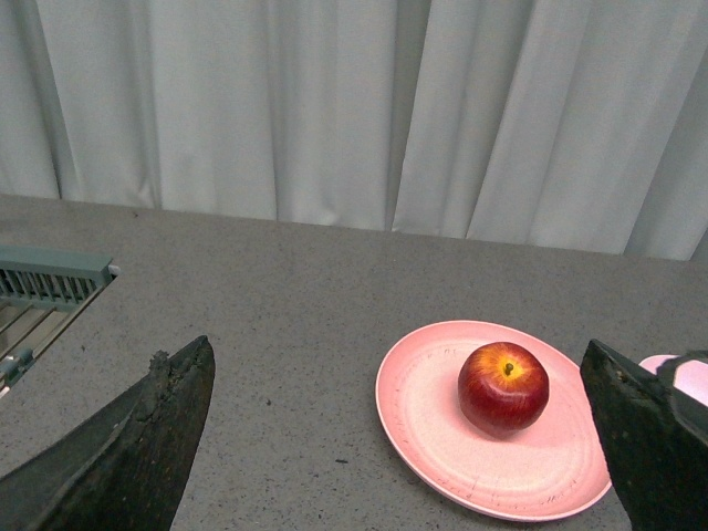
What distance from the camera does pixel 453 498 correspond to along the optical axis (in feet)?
1.124

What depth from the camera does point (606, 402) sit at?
0.090m

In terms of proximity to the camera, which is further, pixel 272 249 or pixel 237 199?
pixel 237 199

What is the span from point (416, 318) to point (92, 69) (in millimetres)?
607

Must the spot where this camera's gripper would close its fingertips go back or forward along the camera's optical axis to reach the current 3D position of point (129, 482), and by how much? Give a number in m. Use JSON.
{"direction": "back", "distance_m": 0.033}

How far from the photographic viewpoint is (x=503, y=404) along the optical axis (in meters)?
0.378

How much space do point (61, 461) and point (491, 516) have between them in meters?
0.353

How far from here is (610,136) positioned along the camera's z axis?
64.1 cm

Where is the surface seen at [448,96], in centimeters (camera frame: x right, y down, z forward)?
(13.5, -24.9, 62.5)

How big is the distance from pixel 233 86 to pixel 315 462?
54.0cm

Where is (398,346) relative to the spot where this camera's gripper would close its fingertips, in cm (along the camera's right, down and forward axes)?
(3.8, 6.2, 37.4)

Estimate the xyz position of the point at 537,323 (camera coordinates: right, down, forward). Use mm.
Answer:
(239, 67, 573)

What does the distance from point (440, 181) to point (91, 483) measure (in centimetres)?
68.6

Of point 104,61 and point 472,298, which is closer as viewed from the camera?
point 472,298

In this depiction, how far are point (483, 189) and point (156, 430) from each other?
682mm

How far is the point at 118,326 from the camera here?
521mm

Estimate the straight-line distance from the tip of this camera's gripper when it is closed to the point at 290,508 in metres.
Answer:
0.307

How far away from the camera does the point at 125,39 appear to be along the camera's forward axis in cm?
65.1

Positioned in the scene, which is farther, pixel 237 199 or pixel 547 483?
pixel 237 199

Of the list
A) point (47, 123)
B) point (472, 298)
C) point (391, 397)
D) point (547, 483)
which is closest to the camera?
point (547, 483)

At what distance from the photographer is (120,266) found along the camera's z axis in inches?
24.77

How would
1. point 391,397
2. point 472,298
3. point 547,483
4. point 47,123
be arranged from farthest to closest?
point 47,123 → point 472,298 → point 391,397 → point 547,483

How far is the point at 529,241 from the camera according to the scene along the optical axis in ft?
2.465

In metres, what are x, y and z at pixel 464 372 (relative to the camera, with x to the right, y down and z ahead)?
(0.102, 0.092, 0.407)

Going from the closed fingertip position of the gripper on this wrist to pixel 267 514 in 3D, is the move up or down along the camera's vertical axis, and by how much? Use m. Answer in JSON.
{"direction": "down", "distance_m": 0.173}

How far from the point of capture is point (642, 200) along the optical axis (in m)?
0.693

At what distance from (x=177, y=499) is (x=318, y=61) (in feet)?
2.110
